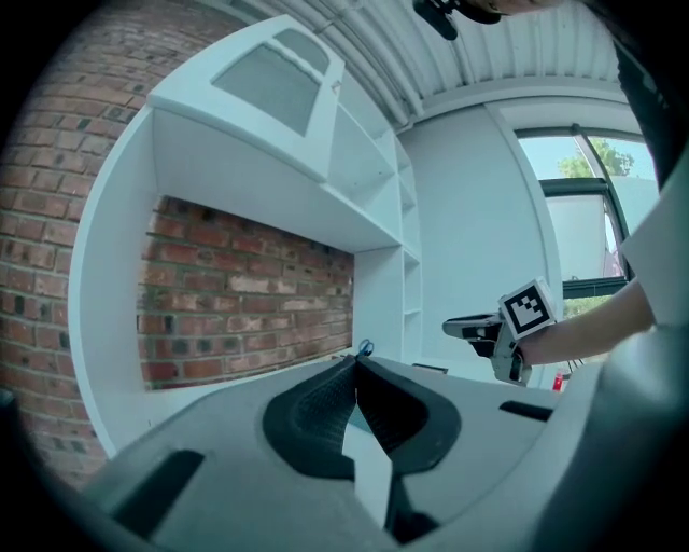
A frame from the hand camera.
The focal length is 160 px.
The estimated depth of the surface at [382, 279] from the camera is 61.9 centimeters.
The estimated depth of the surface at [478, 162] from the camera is 84.7 centimeters.
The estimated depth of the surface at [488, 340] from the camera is 20.7 centimeters.
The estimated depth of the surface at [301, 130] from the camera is 21.5 centimeters.
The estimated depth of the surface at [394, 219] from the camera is 59.4 centimeters.
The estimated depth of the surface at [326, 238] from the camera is 55.2 centimeters.
